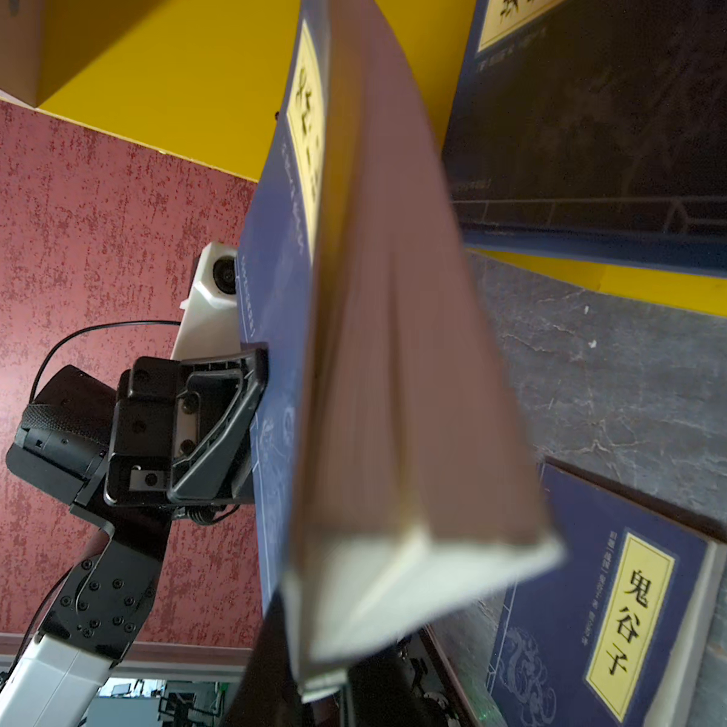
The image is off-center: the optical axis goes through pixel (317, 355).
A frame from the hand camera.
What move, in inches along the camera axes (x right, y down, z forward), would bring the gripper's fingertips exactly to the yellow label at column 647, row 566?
(7.8, 2.6, 5.7)
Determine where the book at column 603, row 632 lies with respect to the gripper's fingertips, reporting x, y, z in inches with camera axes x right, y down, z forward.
(7.2, 4.5, 6.4)
